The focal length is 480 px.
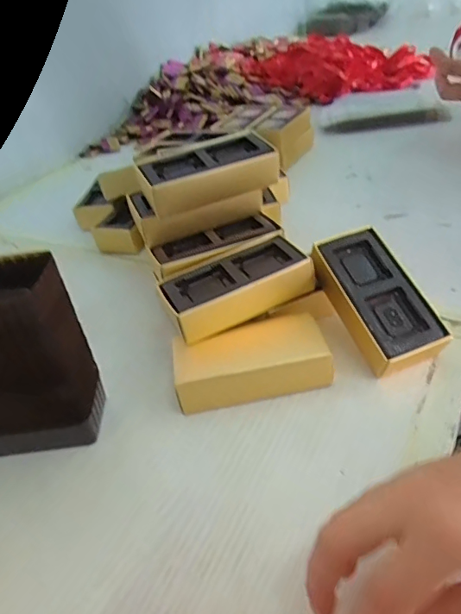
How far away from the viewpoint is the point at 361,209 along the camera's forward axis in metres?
0.589

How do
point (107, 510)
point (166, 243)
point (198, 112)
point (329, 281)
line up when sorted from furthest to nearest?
point (198, 112), point (166, 243), point (329, 281), point (107, 510)

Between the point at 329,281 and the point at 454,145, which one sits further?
the point at 454,145

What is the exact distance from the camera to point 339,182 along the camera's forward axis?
0.649 metres

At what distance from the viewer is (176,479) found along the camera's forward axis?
0.315m

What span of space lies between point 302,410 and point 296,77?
0.845 meters

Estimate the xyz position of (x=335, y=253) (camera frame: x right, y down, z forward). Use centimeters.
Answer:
(8.4, -4.3, 38.9)

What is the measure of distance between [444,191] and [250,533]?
1.564 feet

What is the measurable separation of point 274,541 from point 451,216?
410mm

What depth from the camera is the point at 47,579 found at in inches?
10.93

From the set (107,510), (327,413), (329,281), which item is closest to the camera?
(107,510)

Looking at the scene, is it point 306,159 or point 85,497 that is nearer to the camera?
point 85,497

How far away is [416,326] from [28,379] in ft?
0.890

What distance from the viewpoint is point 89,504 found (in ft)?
1.016

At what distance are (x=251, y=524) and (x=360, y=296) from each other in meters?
0.183

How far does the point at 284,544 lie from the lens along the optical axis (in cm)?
27.2

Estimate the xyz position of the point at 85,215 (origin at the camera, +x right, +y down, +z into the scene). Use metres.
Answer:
(-0.183, -0.115, 0.608)

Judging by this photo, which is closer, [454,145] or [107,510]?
[107,510]

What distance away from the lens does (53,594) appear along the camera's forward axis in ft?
0.888

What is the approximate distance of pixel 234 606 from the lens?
0.253m

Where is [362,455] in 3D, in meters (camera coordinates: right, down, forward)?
(0.085, 0.096, 0.313)

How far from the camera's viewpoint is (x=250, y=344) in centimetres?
37.3

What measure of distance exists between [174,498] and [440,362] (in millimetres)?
218
